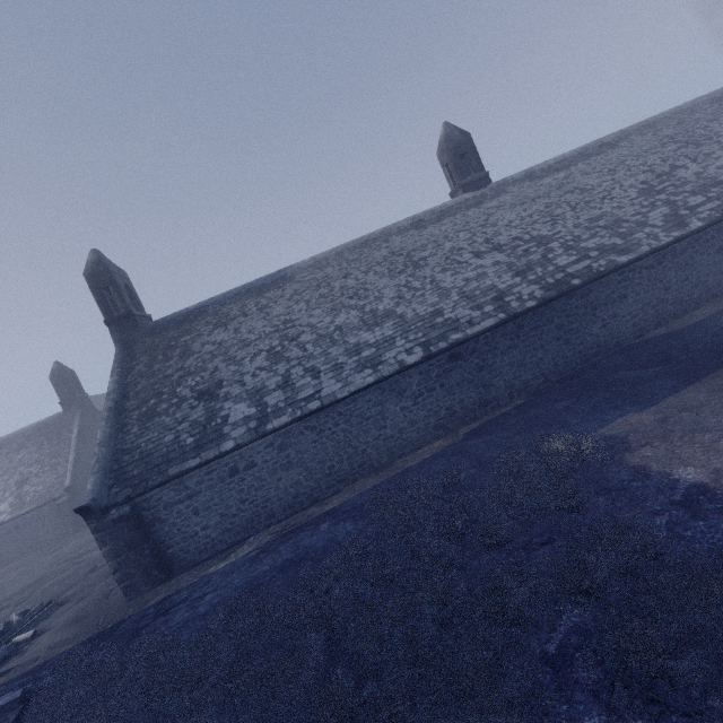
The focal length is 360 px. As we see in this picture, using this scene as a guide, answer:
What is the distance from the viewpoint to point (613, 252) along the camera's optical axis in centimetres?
1399

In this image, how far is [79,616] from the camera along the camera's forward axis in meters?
11.5

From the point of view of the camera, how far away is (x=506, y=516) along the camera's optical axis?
22.5 ft

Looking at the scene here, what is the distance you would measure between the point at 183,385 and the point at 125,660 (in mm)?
8541

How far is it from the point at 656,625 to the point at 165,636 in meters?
9.51

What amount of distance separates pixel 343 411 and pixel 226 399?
4349 millimetres

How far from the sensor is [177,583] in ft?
35.1

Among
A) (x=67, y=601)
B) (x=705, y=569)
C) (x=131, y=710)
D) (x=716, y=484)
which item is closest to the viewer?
(x=705, y=569)

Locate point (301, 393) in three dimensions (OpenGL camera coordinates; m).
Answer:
(-2.08, -1.11, -12.47)

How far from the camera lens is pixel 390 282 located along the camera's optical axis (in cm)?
1562

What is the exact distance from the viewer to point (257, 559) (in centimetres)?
997

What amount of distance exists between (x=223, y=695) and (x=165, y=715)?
121cm

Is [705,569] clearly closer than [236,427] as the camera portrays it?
Yes

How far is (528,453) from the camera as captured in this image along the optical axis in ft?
27.5

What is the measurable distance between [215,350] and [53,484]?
71.9 ft

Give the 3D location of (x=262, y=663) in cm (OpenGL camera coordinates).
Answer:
(-159, -485, -580)

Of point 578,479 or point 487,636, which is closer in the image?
point 487,636

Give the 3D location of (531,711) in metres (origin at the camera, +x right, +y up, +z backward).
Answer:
(1.76, -3.61, -3.73)

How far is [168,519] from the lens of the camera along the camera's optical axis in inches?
451

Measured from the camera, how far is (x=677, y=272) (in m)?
14.0

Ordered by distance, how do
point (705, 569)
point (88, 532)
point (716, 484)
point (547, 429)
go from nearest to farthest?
point (705, 569)
point (716, 484)
point (547, 429)
point (88, 532)

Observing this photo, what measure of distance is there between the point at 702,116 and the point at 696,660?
92.1 feet

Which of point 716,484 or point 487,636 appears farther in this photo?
point 716,484
